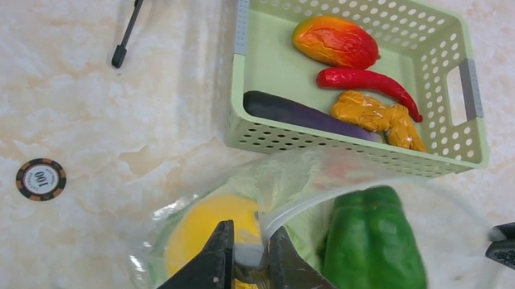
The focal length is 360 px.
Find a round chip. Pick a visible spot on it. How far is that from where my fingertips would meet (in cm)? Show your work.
Where the fingertips would meet: pixel (252, 234), depth ≈ 14.9 cm
Round chip: pixel (42, 173), depth ≈ 31.9 cm
Ahead = object depth - fingertip depth = 31.9 - 14.9 = 17.0 cm
Right of the fingertips ≈ -18.7 cm
Down from the fingertips ≈ -3.2 cm
Distance = √(ahead² + right² + down²) = √(17.0² + (-18.7)² + (-3.2)²) = 25.5 cm
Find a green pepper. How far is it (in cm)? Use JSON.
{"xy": [371, 267], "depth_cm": 18.3}
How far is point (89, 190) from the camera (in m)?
0.33
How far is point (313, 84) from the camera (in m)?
0.45
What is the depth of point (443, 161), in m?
0.37
